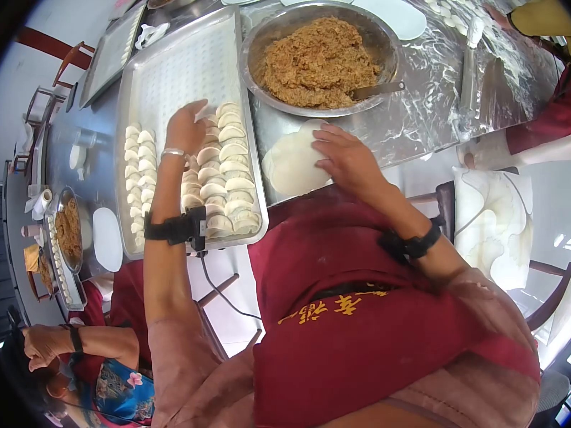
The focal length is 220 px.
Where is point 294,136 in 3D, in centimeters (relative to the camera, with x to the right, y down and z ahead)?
(1.5, -13.8, 37.8)

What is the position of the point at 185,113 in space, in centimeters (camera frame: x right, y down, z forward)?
(-16.0, -15.7, 29.5)

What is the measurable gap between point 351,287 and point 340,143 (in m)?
0.21

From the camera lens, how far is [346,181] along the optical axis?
0.31 metres

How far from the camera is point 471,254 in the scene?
42.3 centimetres

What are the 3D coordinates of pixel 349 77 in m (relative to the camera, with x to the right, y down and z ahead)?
(0.100, -0.221, 0.294)

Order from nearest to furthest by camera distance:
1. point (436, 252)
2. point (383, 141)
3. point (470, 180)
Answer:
point (436, 252)
point (383, 141)
point (470, 180)

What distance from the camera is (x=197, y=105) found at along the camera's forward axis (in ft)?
1.01

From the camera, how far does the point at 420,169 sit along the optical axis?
880mm

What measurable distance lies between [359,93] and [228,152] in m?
0.25

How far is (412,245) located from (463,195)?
33.3cm

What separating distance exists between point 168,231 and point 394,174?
95.7 centimetres

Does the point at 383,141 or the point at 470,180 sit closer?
the point at 383,141

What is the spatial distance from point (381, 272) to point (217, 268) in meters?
0.91

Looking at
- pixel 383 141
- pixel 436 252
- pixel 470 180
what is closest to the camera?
pixel 436 252

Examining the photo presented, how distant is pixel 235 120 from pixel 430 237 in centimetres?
39.4

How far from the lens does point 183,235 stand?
285mm

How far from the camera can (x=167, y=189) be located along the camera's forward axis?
26.9 cm

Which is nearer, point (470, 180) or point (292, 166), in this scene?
point (292, 166)

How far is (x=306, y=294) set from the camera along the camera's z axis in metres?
0.32

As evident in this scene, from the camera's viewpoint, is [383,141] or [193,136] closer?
[193,136]

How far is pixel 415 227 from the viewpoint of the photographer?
0.906 ft

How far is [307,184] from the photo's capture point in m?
0.38
